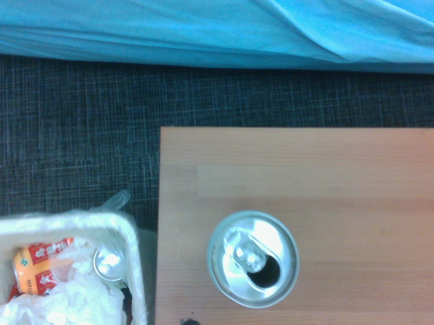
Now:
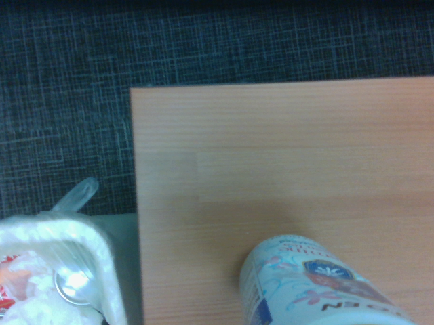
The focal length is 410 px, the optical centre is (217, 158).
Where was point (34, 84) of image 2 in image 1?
[82, 125]
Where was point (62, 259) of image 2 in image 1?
[103, 242]
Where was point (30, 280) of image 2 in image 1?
[73, 266]
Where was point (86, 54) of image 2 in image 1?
[125, 105]
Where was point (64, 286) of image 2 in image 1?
[100, 265]
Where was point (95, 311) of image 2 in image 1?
[120, 289]
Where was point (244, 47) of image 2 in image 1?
[249, 104]
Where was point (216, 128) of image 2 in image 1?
[210, 152]
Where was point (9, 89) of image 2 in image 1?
[61, 128]
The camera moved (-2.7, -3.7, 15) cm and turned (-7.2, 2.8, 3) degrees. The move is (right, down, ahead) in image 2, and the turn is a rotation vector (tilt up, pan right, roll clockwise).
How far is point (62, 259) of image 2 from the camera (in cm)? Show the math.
Match in image 1: (103, 242)
Lens distortion: small
Without the rotation = (103, 242) rotated by (7.2, -2.8, -3) degrees = (87, 197)
Parallax in y = 197 - 259 = -62 px
Pixels from centre = 197 - 158 = 39 px
Depth = (focal length · move down - pixels from centre · move ahead) / parallax = (410 · (-3.7) - 39 · 15) / (-62) = (-1517 - 585) / (-62) = -2102 / (-62) = 33.9 cm
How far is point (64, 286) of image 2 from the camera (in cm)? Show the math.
Match in image 1: (100, 265)
Lens distortion: small
Without the rotation = (100, 265) rotated by (7.2, -2.8, -3) degrees = (86, 219)
Parallax in y = 219 - 286 = -67 px
Pixels from centre = 219 - 158 = 61 px
Depth = (focal length · move down - pixels from centre · move ahead) / parallax = (410 · (-3.7) - 61 · 15) / (-67) = (-1517 - 915) / (-67) = -2432 / (-67) = 36.3 cm
